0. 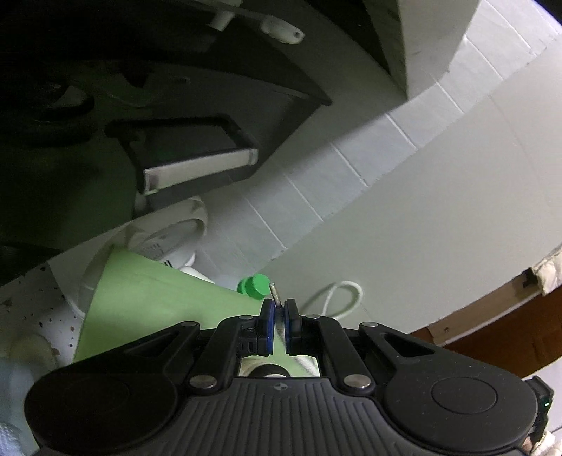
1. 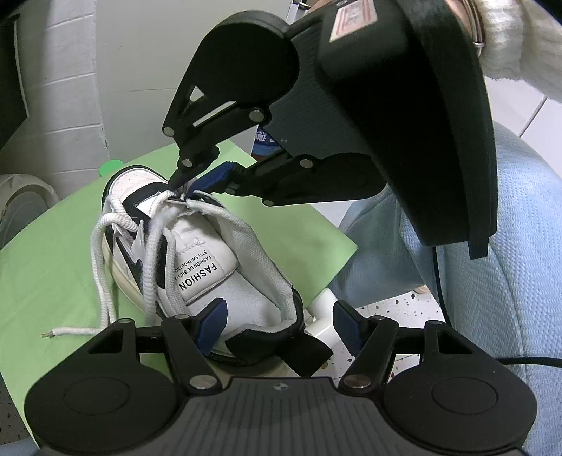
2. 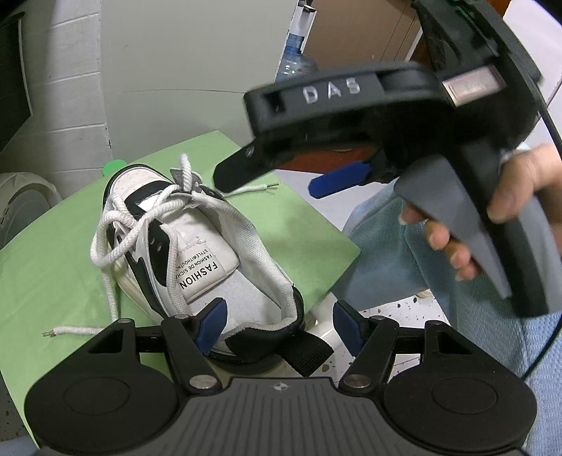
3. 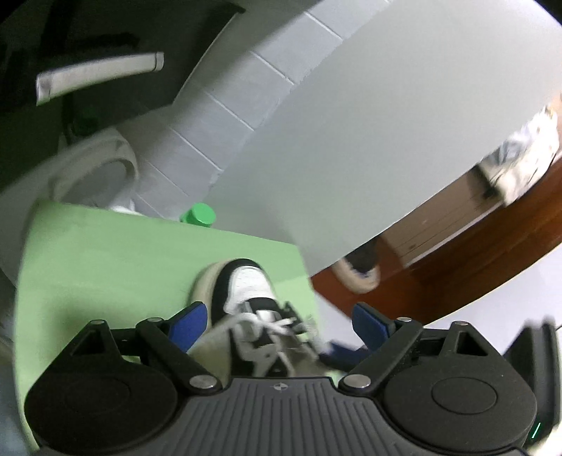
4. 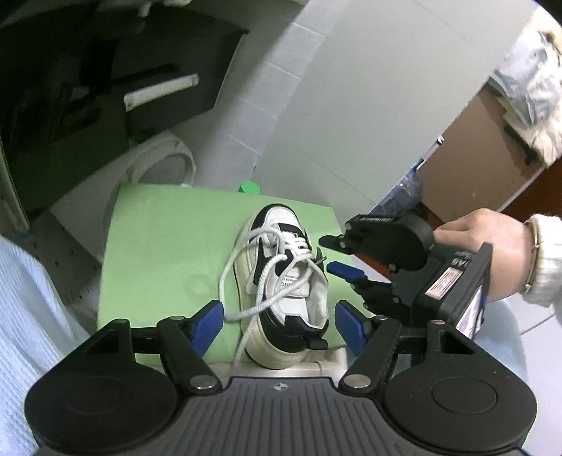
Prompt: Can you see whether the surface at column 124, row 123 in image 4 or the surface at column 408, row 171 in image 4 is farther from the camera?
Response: The surface at column 408, row 171 in image 4 is the more distant one.

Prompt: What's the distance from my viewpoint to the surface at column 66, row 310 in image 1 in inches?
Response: The depth is 7.5 inches.

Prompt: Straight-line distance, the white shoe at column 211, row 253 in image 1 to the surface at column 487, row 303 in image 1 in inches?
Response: I'd say 8.5 inches.

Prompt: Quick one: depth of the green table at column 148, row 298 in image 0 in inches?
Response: I'd estimate 11.9 inches.

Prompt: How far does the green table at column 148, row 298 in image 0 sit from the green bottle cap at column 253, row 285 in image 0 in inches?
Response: approx 9.0 inches

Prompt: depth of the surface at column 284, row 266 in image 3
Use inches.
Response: About 17.9 inches.

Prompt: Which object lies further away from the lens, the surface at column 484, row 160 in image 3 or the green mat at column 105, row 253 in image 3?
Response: The surface at column 484, row 160 in image 3, I'd say.

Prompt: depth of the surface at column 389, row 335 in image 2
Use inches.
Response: It's 3.3 inches away.

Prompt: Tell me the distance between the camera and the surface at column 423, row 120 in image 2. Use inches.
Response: Roughly 3.8 inches from the viewpoint.

